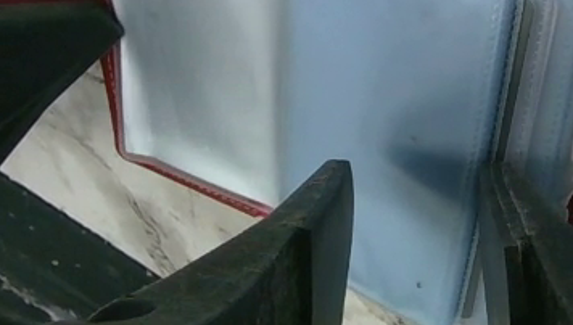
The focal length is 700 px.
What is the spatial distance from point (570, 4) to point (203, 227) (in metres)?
0.167

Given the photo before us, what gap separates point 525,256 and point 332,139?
0.086 metres

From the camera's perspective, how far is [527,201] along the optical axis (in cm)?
11.1

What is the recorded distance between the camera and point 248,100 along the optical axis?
19.4cm

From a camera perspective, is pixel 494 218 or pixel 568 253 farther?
pixel 494 218

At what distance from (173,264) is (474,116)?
0.554 feet

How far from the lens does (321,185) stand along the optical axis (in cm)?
12.8

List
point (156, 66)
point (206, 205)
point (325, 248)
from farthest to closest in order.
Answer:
point (206, 205)
point (156, 66)
point (325, 248)

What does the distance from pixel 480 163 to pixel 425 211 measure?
0.071ft

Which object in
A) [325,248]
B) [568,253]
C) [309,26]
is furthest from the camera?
[309,26]

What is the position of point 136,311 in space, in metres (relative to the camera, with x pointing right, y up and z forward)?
(-0.015, -0.015, 0.079)

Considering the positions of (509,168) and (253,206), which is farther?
(253,206)

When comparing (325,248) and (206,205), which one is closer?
(325,248)

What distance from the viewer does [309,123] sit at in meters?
0.175

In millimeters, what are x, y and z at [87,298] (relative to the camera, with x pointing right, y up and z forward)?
(-84, -59, 343)

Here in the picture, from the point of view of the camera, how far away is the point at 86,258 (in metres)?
0.328

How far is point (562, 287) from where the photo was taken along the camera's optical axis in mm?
77

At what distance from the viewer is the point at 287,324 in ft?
0.294

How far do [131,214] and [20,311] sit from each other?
0.129 metres

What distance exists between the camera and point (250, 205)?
0.722ft

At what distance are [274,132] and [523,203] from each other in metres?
0.094

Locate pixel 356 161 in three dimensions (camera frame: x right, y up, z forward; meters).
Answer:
(0.017, 0.000, 0.170)

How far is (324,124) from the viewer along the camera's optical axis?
0.564 feet
